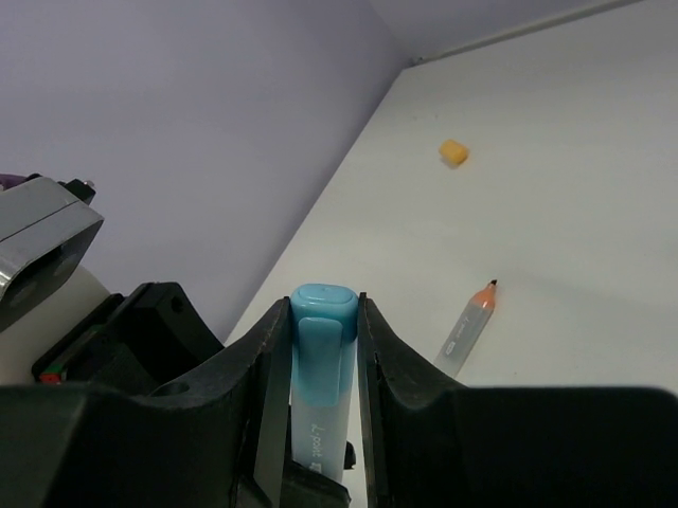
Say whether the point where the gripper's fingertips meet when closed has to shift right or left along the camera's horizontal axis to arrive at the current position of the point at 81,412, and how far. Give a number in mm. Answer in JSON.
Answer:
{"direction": "left", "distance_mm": 16}

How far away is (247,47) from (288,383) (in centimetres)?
65.6

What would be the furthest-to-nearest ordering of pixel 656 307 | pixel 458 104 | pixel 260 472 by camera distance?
1. pixel 458 104
2. pixel 656 307
3. pixel 260 472

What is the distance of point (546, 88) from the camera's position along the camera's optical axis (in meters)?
0.479

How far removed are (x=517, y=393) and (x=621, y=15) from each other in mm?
586

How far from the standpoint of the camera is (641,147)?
14.03 inches

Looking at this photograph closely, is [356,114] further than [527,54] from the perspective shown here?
Yes

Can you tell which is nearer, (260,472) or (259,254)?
(260,472)

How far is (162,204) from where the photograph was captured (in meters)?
0.633

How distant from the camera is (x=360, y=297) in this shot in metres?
0.145

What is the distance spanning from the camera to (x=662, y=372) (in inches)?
10.35

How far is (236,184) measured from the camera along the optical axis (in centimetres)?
68.5

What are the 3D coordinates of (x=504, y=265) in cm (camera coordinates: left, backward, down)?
(-15.3, -39.0, 0.7)

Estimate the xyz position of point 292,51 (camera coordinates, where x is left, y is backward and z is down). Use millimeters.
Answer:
(80, -689, -341)

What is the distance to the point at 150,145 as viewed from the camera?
60.8 centimetres

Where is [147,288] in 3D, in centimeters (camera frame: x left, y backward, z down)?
(8.6, -18.5, 1.4)

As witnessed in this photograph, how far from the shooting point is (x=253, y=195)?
0.703 metres

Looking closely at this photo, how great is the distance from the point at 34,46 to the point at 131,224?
24.9cm

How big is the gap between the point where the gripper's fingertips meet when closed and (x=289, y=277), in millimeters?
515

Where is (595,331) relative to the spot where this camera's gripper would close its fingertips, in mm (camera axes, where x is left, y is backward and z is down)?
(-192, -154, 35)

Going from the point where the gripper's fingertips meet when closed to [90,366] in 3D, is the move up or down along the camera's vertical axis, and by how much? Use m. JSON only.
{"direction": "down", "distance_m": 0.019}

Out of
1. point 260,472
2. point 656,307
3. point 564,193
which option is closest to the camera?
point 260,472

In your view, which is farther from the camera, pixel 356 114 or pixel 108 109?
pixel 356 114

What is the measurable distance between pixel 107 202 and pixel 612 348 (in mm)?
623

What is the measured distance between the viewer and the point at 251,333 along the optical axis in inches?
4.38

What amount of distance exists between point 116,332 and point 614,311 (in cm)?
31.9

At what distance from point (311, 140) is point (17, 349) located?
0.647m
